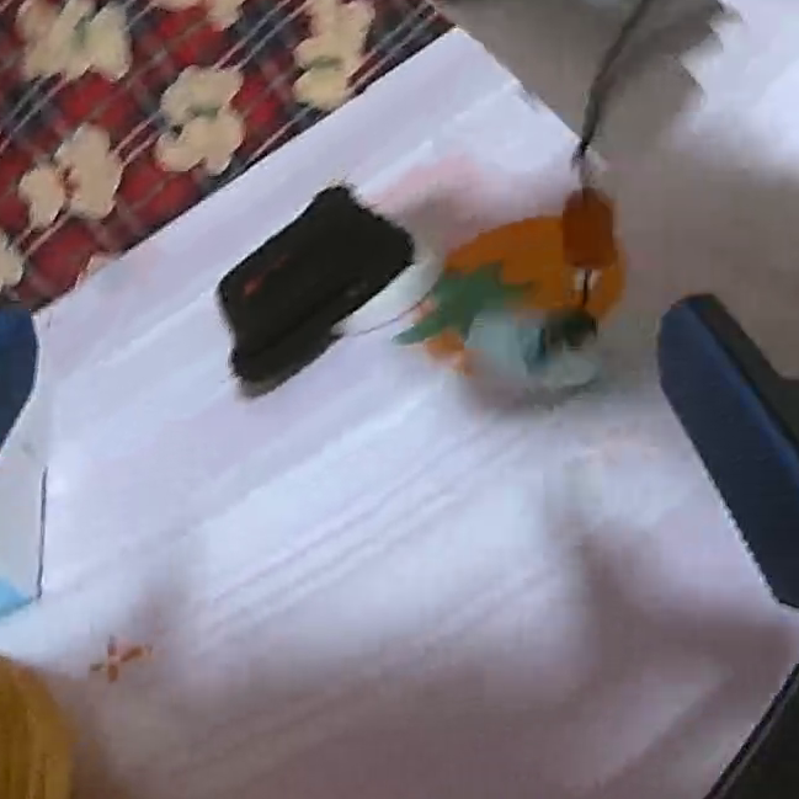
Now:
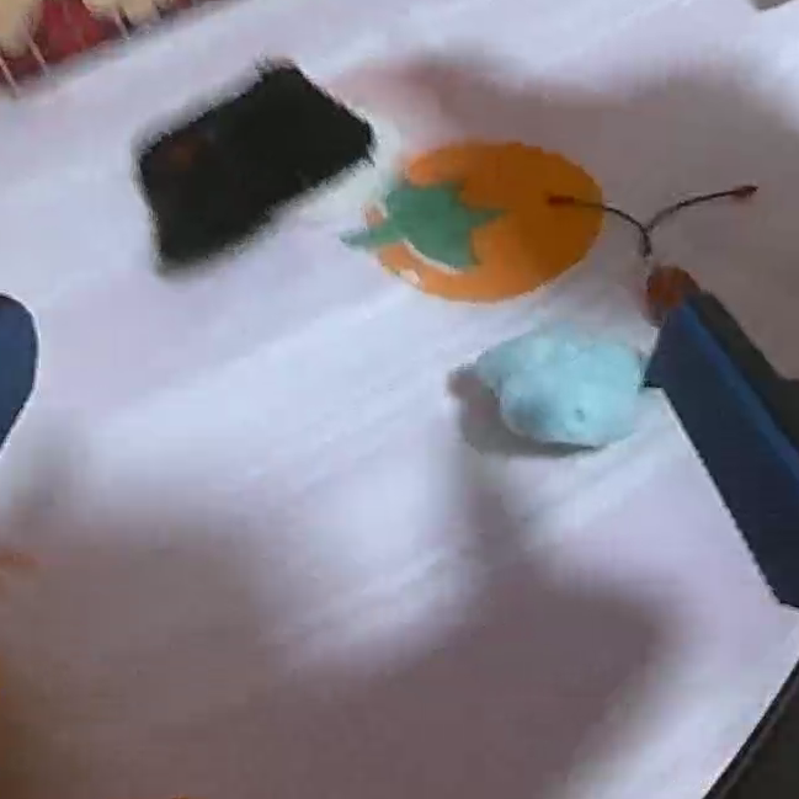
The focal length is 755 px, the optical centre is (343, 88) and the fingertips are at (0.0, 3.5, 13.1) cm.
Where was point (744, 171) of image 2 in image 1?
[736, 212]
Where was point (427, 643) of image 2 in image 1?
[475, 684]
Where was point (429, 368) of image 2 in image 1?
[476, 440]
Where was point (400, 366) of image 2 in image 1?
[451, 440]
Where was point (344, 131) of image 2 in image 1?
[388, 241]
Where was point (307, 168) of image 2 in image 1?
[360, 281]
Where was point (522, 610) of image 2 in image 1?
[558, 640]
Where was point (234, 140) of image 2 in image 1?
[296, 263]
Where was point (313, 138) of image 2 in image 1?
[363, 251]
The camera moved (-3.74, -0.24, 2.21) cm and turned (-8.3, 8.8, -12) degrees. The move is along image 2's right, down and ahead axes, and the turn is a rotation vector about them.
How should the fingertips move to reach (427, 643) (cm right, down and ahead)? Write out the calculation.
Match in image 1: (475, 684)
Lens distortion: too large to triangulate
Estimated depth ≈ 13.1 cm
Right of the camera ≈ 1.8 cm
Down from the camera ≈ 12.1 cm
Offset = (right, down, depth) − fingertips = (1.8, 12.1, 13.1) − (0.0, 3.5, 13.1) = (1.8, 8.6, 0.0) cm
Is that point where the fingertips would close? no
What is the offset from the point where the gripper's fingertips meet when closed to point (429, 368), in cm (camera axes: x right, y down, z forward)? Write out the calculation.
Match in image 1: (476, 440)
Lens distortion: noticeable, but triangulation still works here
Corrected for the turn = (476, 440) rotated by (8.3, -8.8, 12) degrees = (295, 319)
Shift in x = 295 − 429 = -134 px
Pixels from centre = 295 − 343 = -48 px
Depth = (focal length × move right − pixels from centre × move ahead) / shift = (755 × (-3.74) − (-48) × 2.21) / (-134) = (-2823.7 − (-106.08)) / (-134) = -2717.62 / (-134) = 20.3 cm
Right of the camera ≈ 2.4 cm
Down from the camera ≈ 7.9 cm
Offset = (right, down, depth) − fingertips = (2.4, 7.9, 20.3) − (0.0, 3.5, 13.1) = (2.4, 4.4, 7.2) cm
Is that point where the fingertips would close? no
